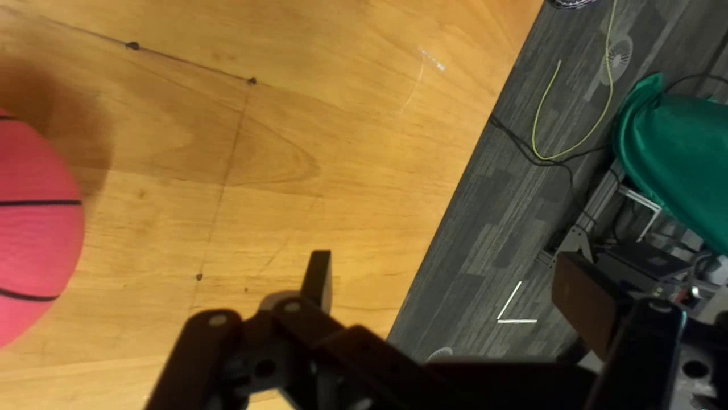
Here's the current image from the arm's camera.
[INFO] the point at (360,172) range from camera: 0.348 m
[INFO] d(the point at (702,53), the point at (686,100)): 0.415 m
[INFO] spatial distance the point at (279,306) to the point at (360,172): 0.240 m
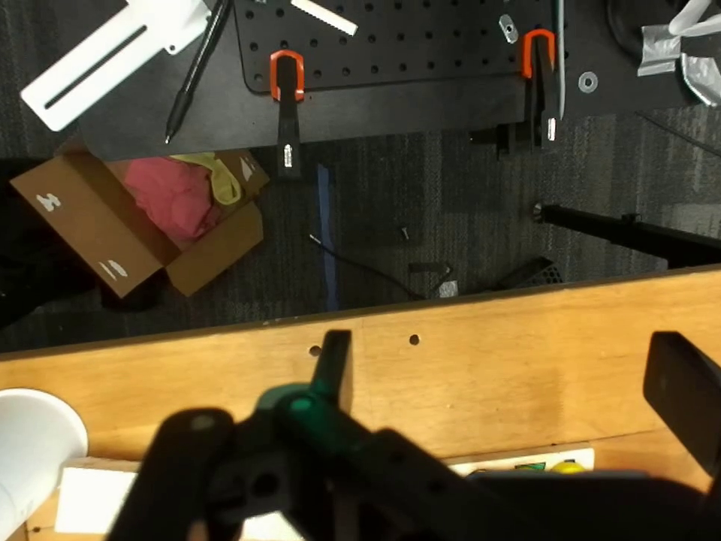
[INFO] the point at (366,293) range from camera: 1.450 m
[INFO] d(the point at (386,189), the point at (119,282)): 0.644 m
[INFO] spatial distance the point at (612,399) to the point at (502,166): 1.009 m
